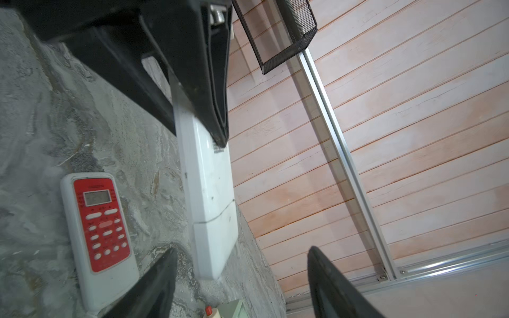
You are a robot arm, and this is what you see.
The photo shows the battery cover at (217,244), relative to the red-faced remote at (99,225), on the right.
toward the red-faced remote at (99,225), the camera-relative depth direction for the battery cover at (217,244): farther
